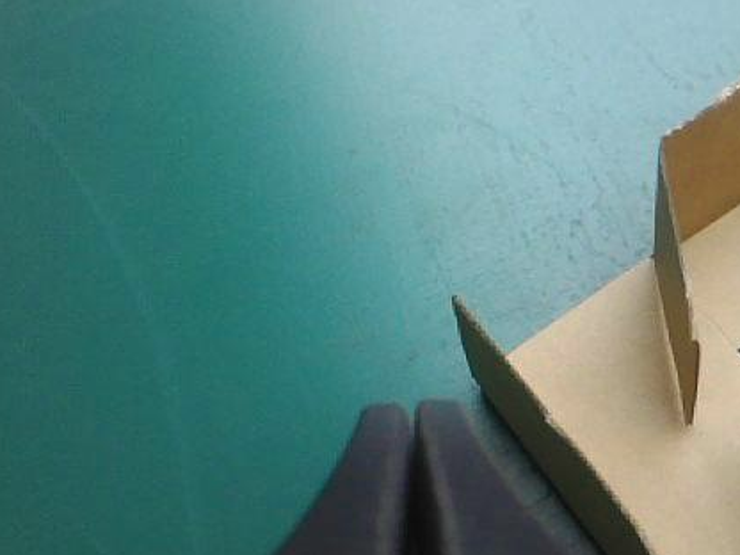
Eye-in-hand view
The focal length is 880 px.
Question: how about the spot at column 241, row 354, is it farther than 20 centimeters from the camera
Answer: yes

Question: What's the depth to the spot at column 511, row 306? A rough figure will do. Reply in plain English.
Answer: The spot at column 511, row 306 sits about 44 centimeters away.

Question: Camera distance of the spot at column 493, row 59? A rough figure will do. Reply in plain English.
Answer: It's about 50 centimeters away.

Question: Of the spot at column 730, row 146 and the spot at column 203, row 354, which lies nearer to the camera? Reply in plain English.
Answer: The spot at column 730, row 146 is closer.

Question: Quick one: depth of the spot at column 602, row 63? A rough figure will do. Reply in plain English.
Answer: Roughly 49 centimeters from the viewpoint.

